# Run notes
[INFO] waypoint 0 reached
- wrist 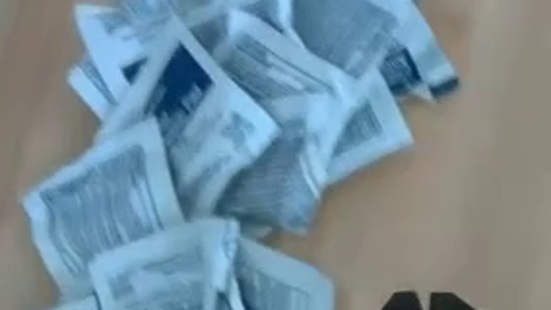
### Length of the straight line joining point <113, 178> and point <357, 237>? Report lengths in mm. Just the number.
76

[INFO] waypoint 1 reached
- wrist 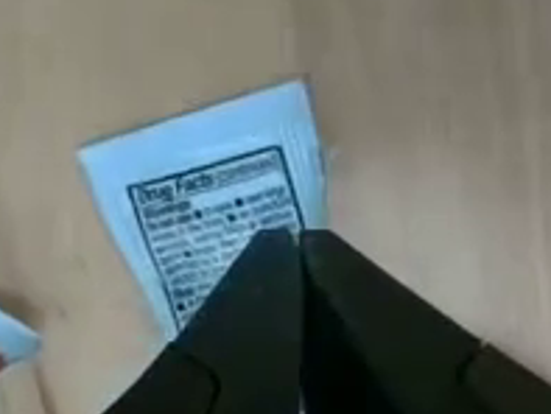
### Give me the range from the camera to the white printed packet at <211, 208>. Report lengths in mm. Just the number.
126

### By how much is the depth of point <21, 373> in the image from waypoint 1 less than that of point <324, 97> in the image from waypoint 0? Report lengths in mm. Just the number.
44

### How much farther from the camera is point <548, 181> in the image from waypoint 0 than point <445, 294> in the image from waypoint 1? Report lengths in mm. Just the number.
58

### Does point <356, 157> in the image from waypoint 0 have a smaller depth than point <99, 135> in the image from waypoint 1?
No

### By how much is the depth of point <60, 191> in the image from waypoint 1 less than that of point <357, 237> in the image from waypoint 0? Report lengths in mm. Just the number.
70

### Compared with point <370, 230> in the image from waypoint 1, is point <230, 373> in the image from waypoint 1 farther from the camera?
No

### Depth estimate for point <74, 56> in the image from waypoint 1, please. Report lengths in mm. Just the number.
116

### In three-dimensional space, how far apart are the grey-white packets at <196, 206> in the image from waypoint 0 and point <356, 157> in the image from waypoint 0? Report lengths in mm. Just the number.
49

